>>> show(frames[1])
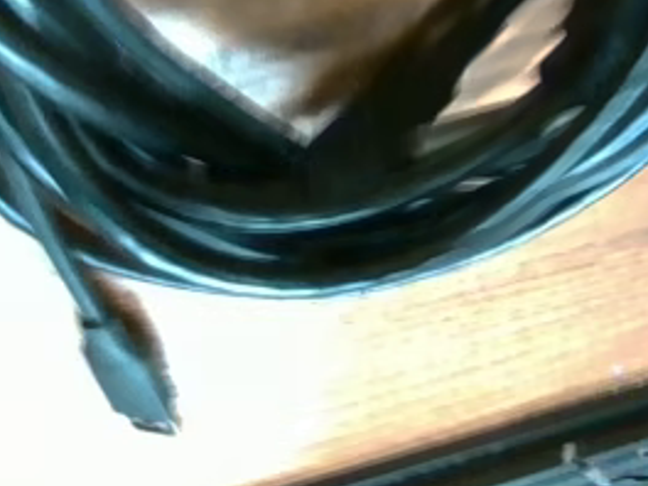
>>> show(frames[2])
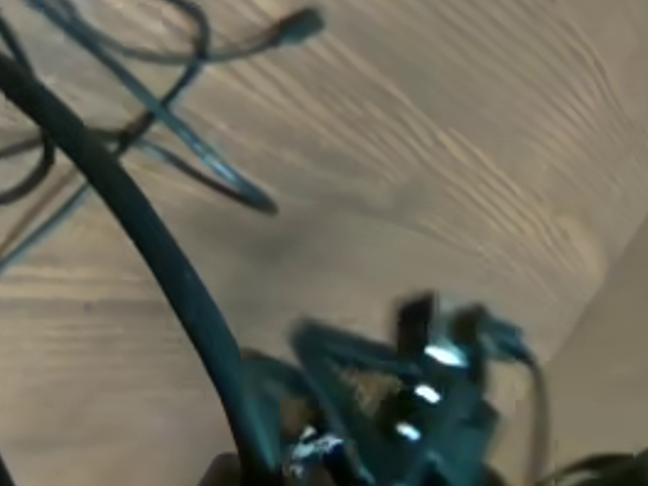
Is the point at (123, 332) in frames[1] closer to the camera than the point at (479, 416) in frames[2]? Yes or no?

Yes.

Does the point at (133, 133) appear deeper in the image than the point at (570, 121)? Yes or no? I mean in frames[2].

No.

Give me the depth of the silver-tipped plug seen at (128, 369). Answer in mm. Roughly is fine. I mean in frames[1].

Roughly 171 millimetres.

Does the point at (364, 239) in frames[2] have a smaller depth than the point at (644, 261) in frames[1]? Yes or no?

No.

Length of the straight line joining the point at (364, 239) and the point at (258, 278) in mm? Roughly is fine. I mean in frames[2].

Roughly 96 millimetres.

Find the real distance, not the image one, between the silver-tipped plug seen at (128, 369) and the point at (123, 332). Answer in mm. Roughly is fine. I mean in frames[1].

Roughly 13 millimetres.

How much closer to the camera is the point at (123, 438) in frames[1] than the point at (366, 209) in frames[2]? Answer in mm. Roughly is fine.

357 millimetres.

